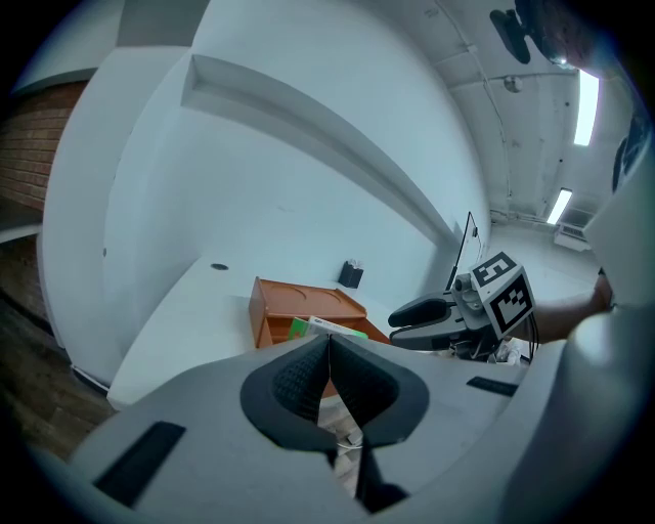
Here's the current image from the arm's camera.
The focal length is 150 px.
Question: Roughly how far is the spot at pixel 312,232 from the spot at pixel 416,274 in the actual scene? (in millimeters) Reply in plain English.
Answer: distance from the spot at pixel 312,232 to the spot at pixel 416,274 is roughly 1288 mm

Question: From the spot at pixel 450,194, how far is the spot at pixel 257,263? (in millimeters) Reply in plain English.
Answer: The vector from the spot at pixel 450,194 to the spot at pixel 257,263 has a length of 1875 mm.

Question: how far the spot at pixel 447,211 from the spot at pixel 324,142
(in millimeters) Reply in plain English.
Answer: The spot at pixel 447,211 and the spot at pixel 324,142 sit about 1377 mm from each other.

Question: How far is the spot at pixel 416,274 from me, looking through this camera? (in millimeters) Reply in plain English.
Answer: The estimated depth of the spot at pixel 416,274 from the camera is 1544 mm.

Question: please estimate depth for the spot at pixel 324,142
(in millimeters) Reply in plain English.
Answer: The spot at pixel 324,142 appears at a camera distance of 728 mm.

